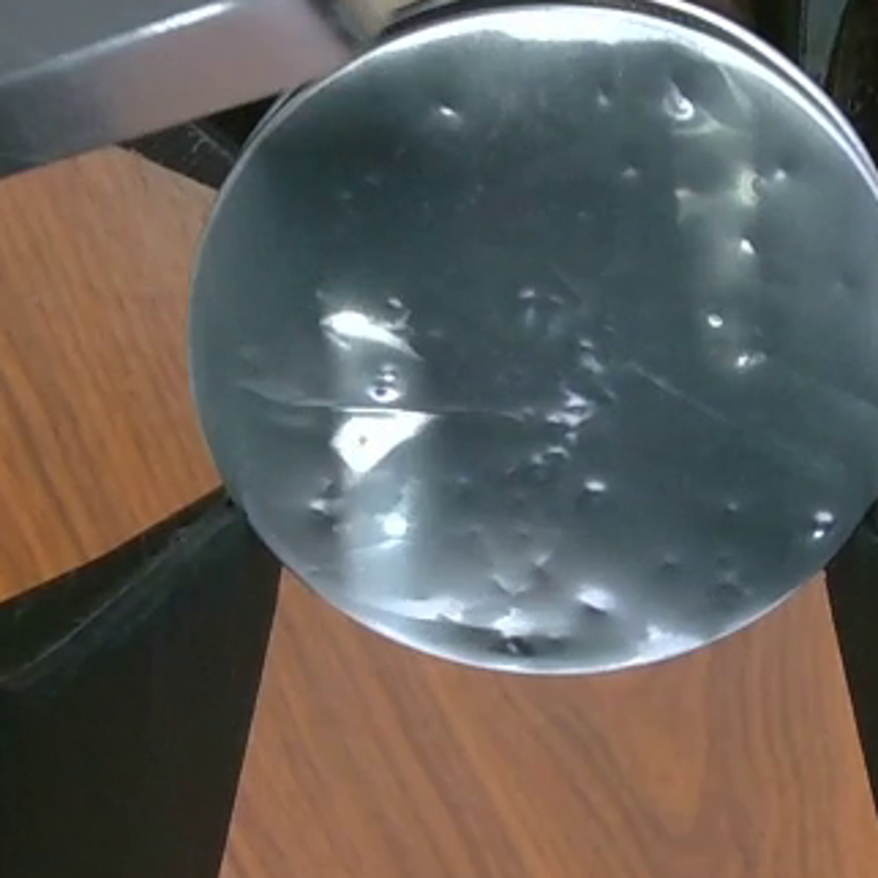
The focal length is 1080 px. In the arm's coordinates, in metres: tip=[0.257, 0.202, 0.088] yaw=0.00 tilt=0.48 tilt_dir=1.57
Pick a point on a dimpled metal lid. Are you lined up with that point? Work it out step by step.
Dimpled metal lid: pixel (557, 320)
Spot straight below the gripper: (548, 494)
Error right in the image ≈ 0.002 m
Error up in the image ≈ 0.033 m
Image right, in the arm's axes = (cos(yaw), sin(yaw)) = (cos(0.00), sin(0.00)) = (1.000, 0.000)
Image up, in the arm's axes = (-sin(yaw), cos(yaw)) = (0.000, 1.000)
Move = error right × image right + error up × image up = 0.002 × (1.000, 0.000) + 0.033 × (0.000, 1.000) = (0.002, 0.033) m
Goal = tip + move = (0.257, 0.202) + (0.002, 0.033) = (0.259, 0.235) m
Distance to move = √(0.002² + 0.033²) = 0.033 m
Lined up (within 0.02 m)? 0.033 ≥ 0.02, so no
